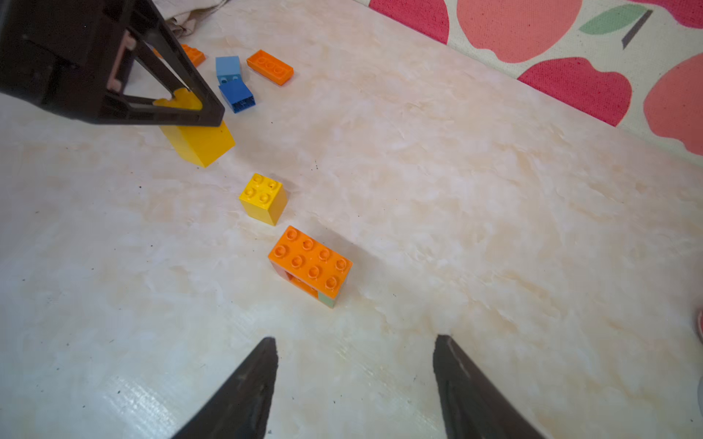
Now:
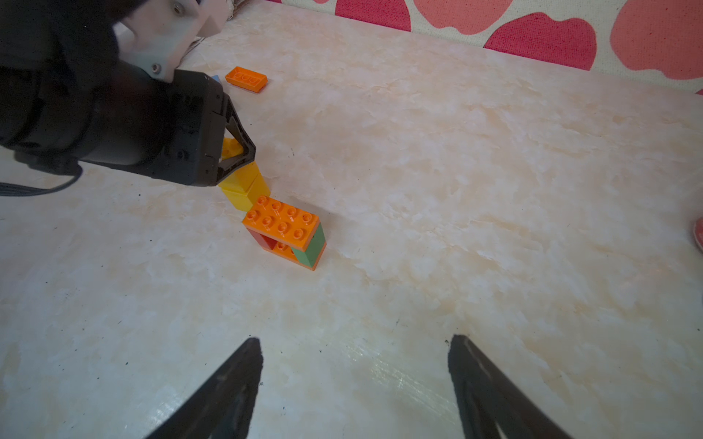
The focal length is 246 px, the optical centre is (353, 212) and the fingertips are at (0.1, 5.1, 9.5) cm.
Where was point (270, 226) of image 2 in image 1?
[300, 268]
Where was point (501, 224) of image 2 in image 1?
[523, 283]
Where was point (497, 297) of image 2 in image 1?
[513, 363]
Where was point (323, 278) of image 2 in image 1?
[341, 318]
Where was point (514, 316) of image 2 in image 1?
[528, 386]
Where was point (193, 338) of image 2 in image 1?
[196, 370]
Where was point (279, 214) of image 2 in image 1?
[310, 254]
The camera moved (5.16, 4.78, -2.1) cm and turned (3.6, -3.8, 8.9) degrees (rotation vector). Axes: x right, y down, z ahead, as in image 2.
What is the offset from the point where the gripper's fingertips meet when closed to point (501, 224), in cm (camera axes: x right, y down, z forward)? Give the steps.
Match in image 1: (523, 283)
Lens distortion: small
With the camera's turn undone = (523, 283) rotated by (-3.6, 3.8, -8.9) degrees = (563, 274)
Disparity in x = 563 − 501 = 62 px
Pixels from centre = 563 − 353 = 210 px
Depth = (focal length × move right − pixels from centre × move ahead) / disparity = (246 × 5.16 − 210 × (-2.1)) / 62 = (1269.36 − (-441)) / 62 = 1710.36 / 62 = 27.6 cm
Right of the camera = (x − centre x) × depth / focal length = (501 − 353) × 27.6 / 246 = 16.6 cm
Down from the camera = (y − centre y) × depth / focal length = (224 − 212) × 27.6 / 246 = 1.3 cm
From the fingertips = (right, down, depth) − fingertips = (16.6, 1.3, 27.6) − (0.1, 5.1, 9.5) = (16.5, -3.8, 18.1) cm
Between the fingers? no
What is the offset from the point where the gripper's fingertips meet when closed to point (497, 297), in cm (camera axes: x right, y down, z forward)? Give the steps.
Match in image 1: (513, 363)
Lens distortion: small
With the camera's turn undone = (513, 363) rotated by (-3.6, 3.8, -8.9) degrees = (570, 363)
Disparity in x = 570 − 497 = 73 px
Pixels from centre = 570 − 353 = 217 px
Depth = (focal length × move right − pixels from centre × move ahead) / disparity = (246 × 5.16 − 217 × (-2.1)) / 73 = (1269.36 − (-455.7)) / 73 = 1725.06 / 73 = 23.6 cm
Right of the camera ≈ 13.8 cm
Down from the camera ≈ 7.7 cm
From the fingertips = (right, down, depth) − fingertips = (13.8, 7.7, 23.6) − (0.1, 5.1, 9.5) = (13.7, 2.6, 14.1) cm
Between the fingers? no
